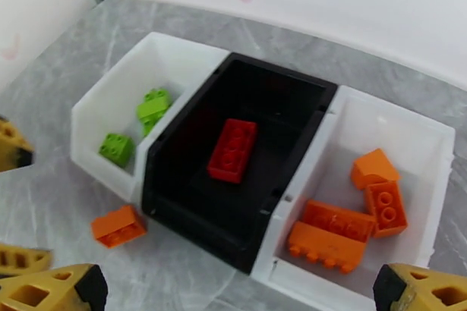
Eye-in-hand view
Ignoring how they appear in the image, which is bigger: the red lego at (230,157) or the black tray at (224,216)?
the black tray

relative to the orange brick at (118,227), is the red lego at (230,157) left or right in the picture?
right

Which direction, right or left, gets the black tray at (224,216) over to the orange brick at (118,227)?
left

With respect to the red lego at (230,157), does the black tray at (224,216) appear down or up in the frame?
down

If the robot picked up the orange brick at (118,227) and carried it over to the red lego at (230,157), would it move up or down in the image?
up

